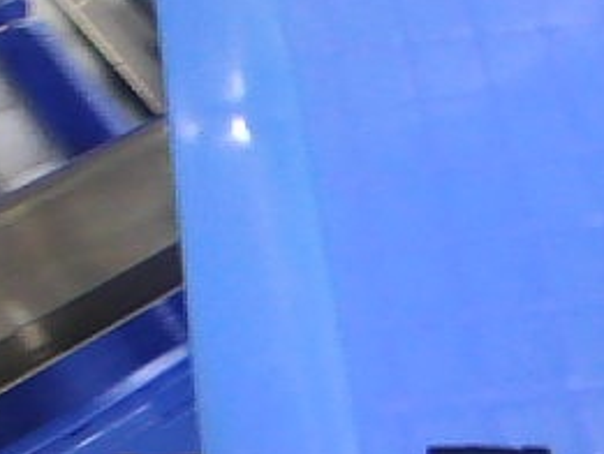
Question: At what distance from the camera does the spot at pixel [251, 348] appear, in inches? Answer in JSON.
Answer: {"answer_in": 4}

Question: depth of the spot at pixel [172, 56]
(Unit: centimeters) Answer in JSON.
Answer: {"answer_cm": 11}

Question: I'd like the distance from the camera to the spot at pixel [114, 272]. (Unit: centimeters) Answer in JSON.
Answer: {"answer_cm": 45}

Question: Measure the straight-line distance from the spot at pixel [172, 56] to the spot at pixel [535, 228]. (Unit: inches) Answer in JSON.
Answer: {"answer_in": 7}

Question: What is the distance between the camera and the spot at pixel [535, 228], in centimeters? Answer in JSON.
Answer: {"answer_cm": 29}

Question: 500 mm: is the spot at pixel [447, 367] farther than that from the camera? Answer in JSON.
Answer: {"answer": false}

